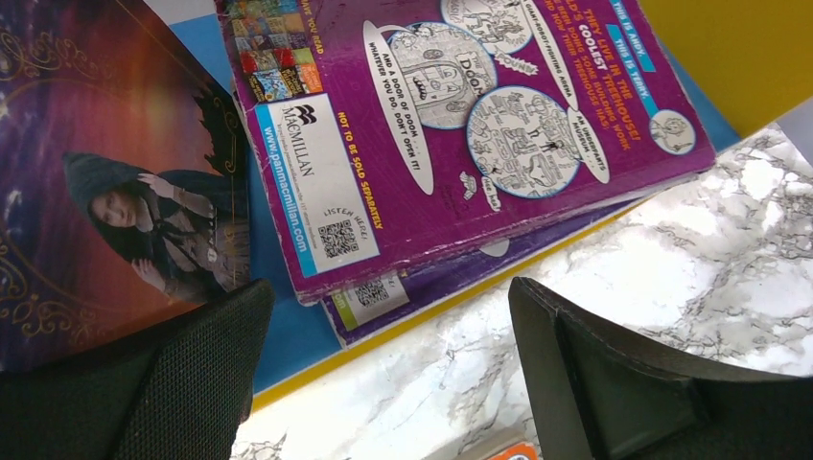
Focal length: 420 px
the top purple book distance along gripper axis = 6 cm
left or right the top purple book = right
